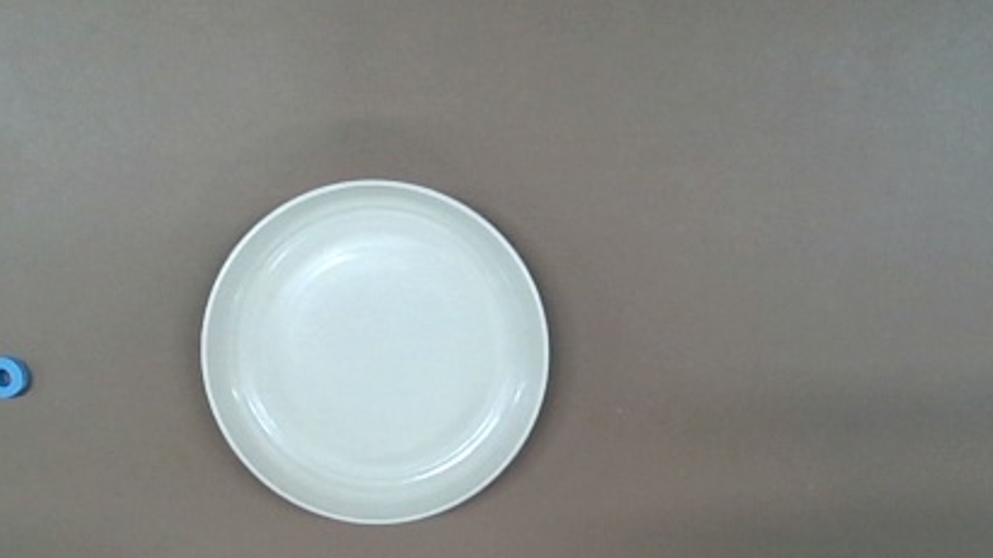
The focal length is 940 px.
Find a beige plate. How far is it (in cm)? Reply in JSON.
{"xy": [378, 351], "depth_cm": 55.3}
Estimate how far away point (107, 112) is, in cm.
53.9
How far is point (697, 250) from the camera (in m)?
0.541
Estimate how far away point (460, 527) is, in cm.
57.6
